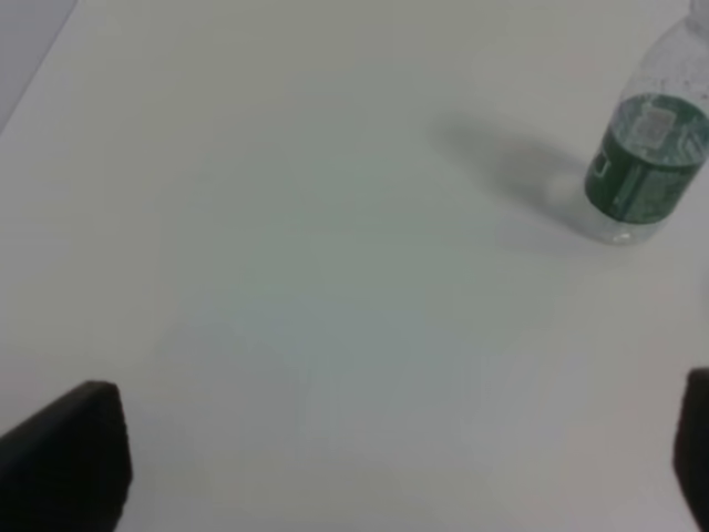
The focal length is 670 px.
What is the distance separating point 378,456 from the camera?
1.025 ft

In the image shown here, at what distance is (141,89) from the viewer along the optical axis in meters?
0.482

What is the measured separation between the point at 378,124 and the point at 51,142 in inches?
8.47

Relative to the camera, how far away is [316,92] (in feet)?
1.592

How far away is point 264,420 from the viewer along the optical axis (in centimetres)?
32.2

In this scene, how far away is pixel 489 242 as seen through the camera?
398 millimetres

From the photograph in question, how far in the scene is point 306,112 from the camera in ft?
1.545

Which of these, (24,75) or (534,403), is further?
(24,75)

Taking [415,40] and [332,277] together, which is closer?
[332,277]

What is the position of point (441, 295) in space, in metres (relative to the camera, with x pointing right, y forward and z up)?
(0.049, 0.372, -0.018)

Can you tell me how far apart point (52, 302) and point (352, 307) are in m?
0.160

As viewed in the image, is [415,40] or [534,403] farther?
[415,40]

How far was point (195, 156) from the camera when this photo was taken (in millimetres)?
438

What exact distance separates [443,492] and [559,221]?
0.615 ft

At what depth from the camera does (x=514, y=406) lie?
331 mm

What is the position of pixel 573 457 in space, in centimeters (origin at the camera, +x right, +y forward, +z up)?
(10.2, 31.5, -9.0)

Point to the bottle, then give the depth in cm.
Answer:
(648, 154), 34.6 cm

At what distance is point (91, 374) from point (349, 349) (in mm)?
128
